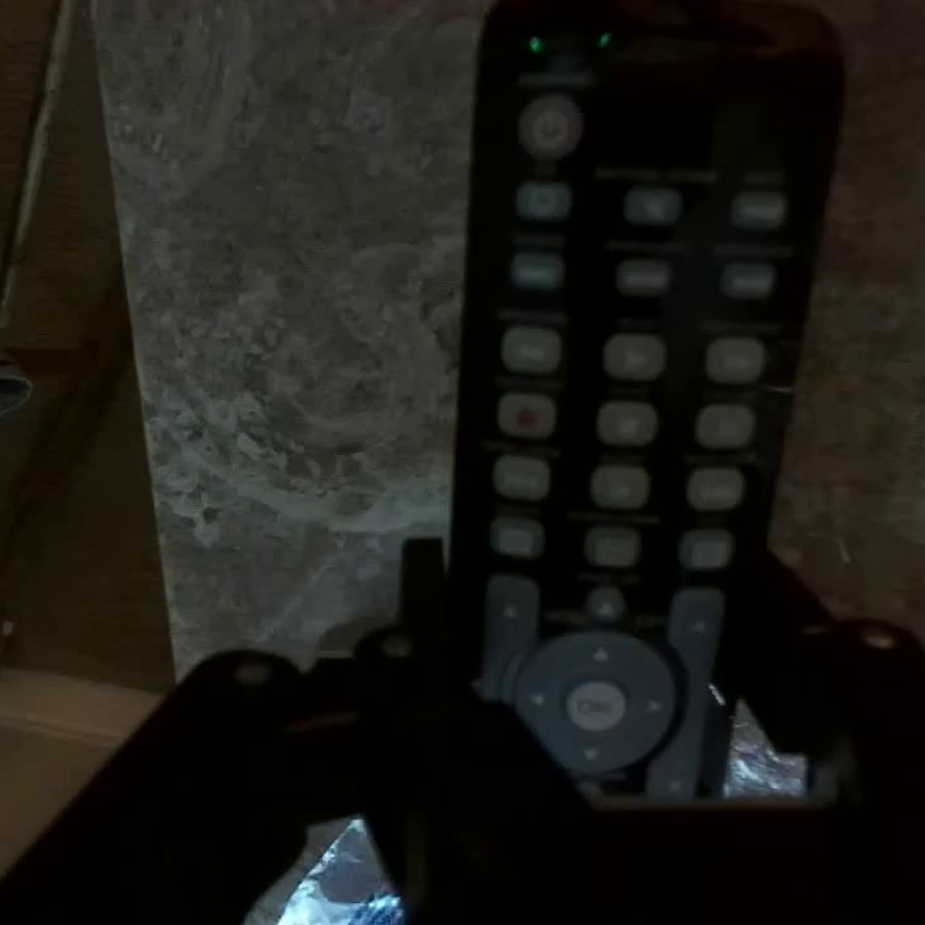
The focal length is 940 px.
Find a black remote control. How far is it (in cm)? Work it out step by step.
Pixel: (655, 111)
Edges: (461, 383), (787, 409)
Size in the image = sqrt((787 - 461)^2 + (409 - 383)^2) = 327 px
Actual size ≈ 4.7 cm
Depth = focal length * actual size / size in the image = 940 * 4.7 / 327 = 13.5 cm
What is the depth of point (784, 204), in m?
0.128
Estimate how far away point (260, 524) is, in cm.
30.4
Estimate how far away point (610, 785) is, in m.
0.154
